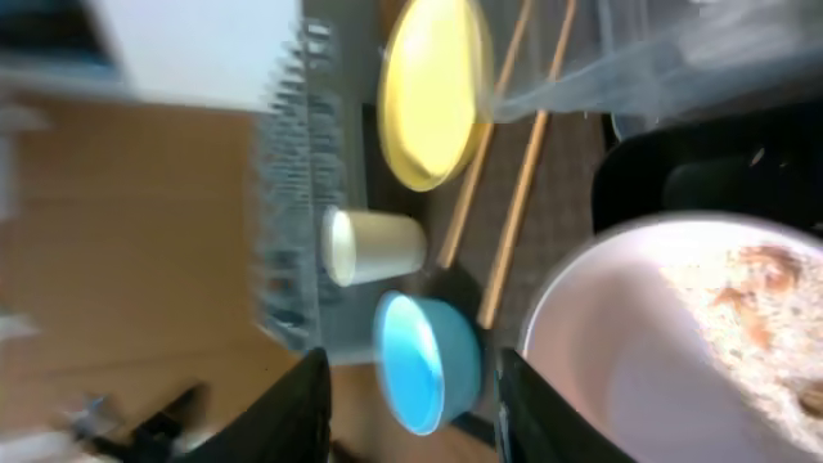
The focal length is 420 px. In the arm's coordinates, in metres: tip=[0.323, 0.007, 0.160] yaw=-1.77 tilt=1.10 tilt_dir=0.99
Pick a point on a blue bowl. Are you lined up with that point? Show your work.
Blue bowl: at (425, 403)
Going straight down, the gripper lands at: (758, 298)
Offset right in the image ≈ -0.244 m
Offset up in the image ≈ -0.154 m
Image right, in the arm's axes = (cos(yaw), sin(yaw)) = (cos(-1.77), sin(-1.77)) = (-0.198, -0.980)
Image up, in the arm's axes = (-sin(yaw), cos(yaw)) = (0.980, -0.198)
Move = offset right * image right + offset up * image up = -0.244 * (-0.198, -0.980) + (-0.154) * (0.980, -0.198) = (-0.103, 0.270) m
Target = tip + move = (0.323, 0.007) + (-0.103, 0.270) = (0.220, 0.277) m
Length of the move = sqrt((-0.103)^2 + 0.270^2) = 0.289 m
Lined up (within 0.02 m)? 0.289 >= 0.02, so no
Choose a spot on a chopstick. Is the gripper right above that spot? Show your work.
Chopstick: at (502, 265)
Going straight down, the gripper lands at: (758, 298)
Offset right in the image ≈ -0.163 m
Offset up in the image ≈ -0.011 m (measured parallel to the ground, though from here the point appears above the landing spot)
Image right, in the arm's axes = (cos(yaw), sin(yaw)) = (cos(-1.77), sin(-1.77)) = (-0.198, -0.980)
Image up, in the arm's axes = (-sin(yaw), cos(yaw)) = (0.980, -0.198)
Move = offset right * image right + offset up * image up = -0.163 * (-0.198, -0.980) + (-0.011) * (0.980, -0.198) = (0.021, 0.162) m
Target = tip + move = (0.323, 0.007) + (0.021, 0.162) = (0.344, 0.169) m
Length of the move = sqrt(0.021^2 + 0.162^2) = 0.163 m
Lined up (within 0.02 m)? 0.163 >= 0.02, so no
